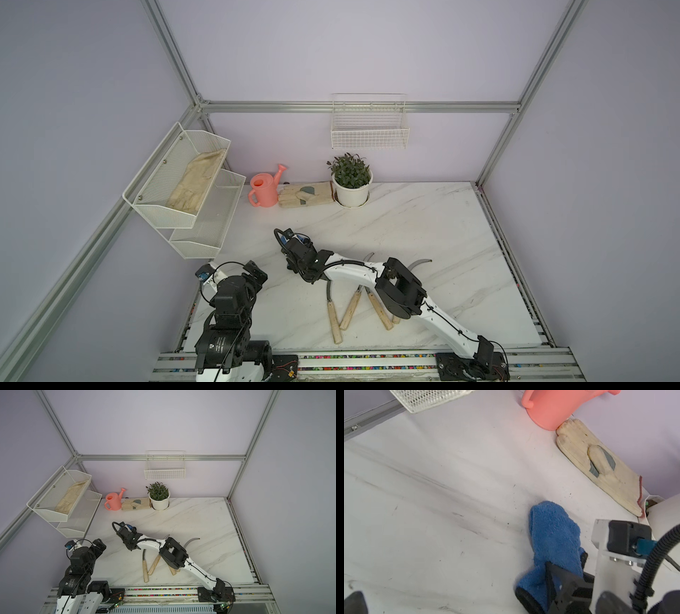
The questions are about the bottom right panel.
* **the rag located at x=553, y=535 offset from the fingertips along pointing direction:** 19.6 cm
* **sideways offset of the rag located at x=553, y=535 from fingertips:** Right by 9.8 cm
